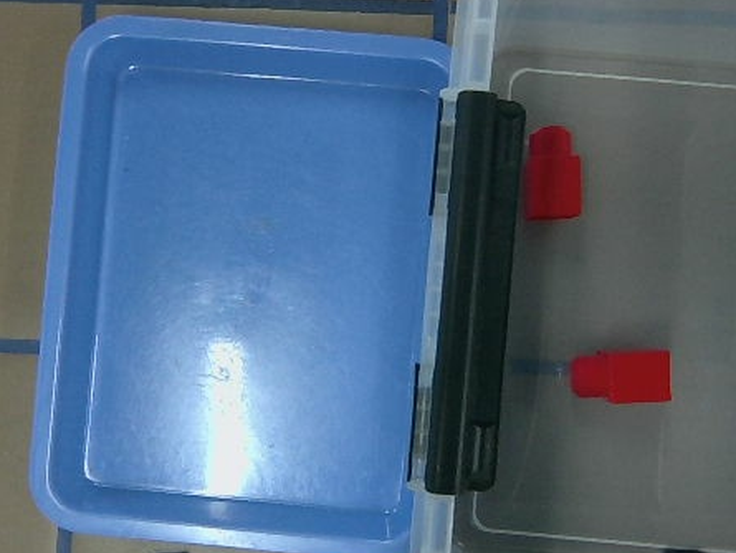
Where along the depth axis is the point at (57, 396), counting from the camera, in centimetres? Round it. 50 centimetres.
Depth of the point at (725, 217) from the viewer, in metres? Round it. 0.51 metres.
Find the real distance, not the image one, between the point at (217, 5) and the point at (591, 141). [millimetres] 271 millimetres.
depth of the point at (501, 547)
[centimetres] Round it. 51 centimetres.
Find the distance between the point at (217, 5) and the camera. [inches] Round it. 21 inches.
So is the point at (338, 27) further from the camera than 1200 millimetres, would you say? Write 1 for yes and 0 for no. 0
